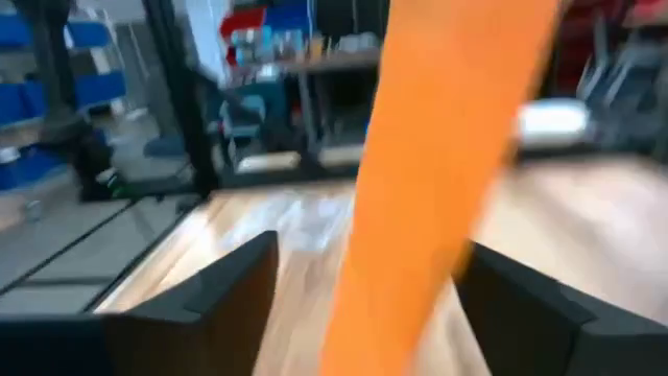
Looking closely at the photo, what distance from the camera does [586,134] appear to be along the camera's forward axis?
603 mm

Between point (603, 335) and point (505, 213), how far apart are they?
0.413 meters

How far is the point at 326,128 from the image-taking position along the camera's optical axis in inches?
118.46

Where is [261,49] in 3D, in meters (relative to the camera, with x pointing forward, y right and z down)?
(2.294, -0.507, -0.952)

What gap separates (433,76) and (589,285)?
31.9cm

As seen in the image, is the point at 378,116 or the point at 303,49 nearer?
the point at 378,116

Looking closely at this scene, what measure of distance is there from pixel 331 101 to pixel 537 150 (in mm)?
2661

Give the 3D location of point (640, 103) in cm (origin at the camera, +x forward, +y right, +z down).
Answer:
(284.8, 258.6, -72.7)

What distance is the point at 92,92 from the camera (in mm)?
3313

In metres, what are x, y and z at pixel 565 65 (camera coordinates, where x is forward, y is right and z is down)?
(3.361, 2.300, -1.246)

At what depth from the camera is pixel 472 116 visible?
0.081 metres

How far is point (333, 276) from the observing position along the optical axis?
1.191ft

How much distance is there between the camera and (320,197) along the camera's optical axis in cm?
54.7

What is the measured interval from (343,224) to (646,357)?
41.3 cm

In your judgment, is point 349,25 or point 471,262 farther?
point 349,25

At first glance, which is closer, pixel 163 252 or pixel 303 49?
pixel 163 252

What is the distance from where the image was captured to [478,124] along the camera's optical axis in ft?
0.264

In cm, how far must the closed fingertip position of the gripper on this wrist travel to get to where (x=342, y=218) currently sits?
36.3

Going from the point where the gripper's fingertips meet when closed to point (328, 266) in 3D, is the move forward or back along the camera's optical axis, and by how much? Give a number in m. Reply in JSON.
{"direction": "forward", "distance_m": 0.268}

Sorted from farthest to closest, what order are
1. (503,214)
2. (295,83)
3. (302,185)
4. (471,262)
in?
(295,83), (302,185), (503,214), (471,262)

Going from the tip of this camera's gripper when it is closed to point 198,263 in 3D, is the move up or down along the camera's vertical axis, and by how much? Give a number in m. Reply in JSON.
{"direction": "down", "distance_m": 0.074}

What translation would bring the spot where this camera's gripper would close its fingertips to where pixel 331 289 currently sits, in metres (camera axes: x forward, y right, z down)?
(0.233, -0.015, 0.083)

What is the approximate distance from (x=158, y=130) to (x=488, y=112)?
11.078 ft

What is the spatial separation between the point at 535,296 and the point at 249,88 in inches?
92.63

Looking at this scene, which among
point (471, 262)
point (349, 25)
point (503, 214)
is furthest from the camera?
point (349, 25)

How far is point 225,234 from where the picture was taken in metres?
0.477

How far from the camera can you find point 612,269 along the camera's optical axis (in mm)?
315
